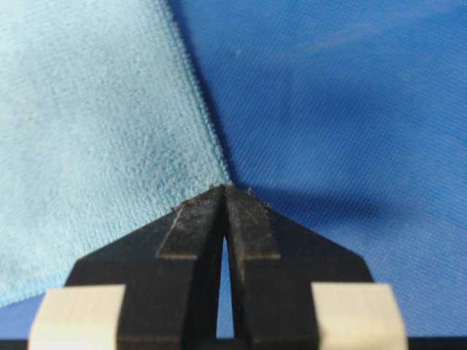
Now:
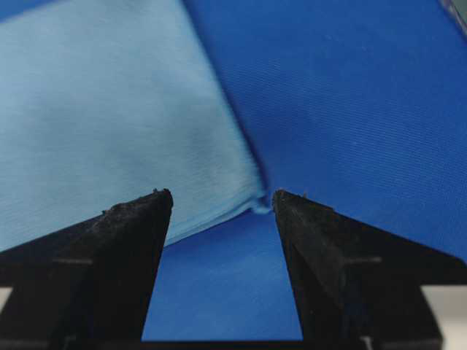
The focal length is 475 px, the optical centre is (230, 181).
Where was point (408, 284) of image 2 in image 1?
on the gripper
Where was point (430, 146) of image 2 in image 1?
out of view
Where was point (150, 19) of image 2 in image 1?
out of view
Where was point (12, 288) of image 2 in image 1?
on the gripper
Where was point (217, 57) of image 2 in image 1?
out of view
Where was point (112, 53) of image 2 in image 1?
out of view
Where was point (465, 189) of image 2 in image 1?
out of view
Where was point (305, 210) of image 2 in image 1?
on the gripper
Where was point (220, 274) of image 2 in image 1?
out of view
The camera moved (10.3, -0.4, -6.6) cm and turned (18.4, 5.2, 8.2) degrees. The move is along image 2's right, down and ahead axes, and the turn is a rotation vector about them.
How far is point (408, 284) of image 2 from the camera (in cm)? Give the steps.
Match in image 1: it moves with the camera, so can't triangulate
Depth ≈ 8.0 cm
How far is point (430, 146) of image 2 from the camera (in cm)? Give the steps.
Match in image 1: out of view, so can't triangulate
Depth ≈ 25.7 cm
